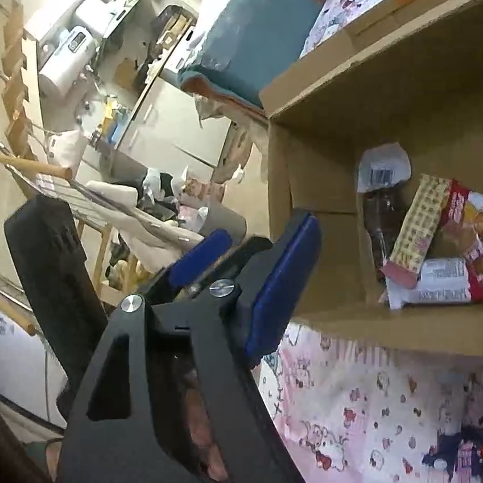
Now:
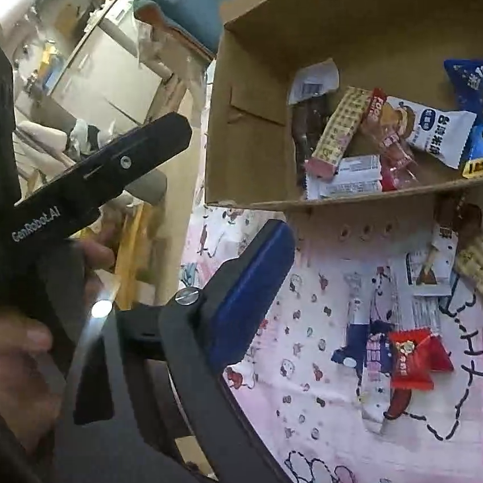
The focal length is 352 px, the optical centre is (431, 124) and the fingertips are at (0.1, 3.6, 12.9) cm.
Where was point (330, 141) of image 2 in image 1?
[408, 244]
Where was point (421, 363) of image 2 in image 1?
out of view
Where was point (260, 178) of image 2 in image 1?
[334, 279]
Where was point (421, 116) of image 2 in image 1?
out of view
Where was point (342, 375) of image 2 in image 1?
[432, 472]
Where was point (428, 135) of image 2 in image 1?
out of view
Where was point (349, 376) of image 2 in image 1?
[439, 474]
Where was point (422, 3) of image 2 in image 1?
out of view
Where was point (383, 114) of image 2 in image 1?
[465, 215]
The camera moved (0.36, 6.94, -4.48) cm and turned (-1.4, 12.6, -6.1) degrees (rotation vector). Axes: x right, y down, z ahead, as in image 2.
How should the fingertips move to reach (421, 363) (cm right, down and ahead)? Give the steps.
In image 1: out of view, so can't triangulate
Estimated depth ≈ 18.6 cm
Right of the camera ≈ -0.6 cm
Down from the camera ≈ 15.3 cm
Offset = (right, down, depth) − fingertips = (-0.6, 15.3, 18.6) − (0.1, 3.6, 12.9) = (-0.7, 11.7, 5.7) cm
Would the fingertips close on that exact spot? no
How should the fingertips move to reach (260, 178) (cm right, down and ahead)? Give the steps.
In image 1: (334, 279)
Lens distortion: too large to triangulate
Estimated depth ≈ 31.6 cm
Right of the camera ≈ -17.0 cm
Down from the camera ≈ 5.4 cm
Offset = (right, down, depth) − fingertips = (-17.0, 5.4, 31.6) − (0.1, 3.6, 12.9) = (-17.1, 1.8, 18.7) cm
Would the fingertips close on that exact spot? no
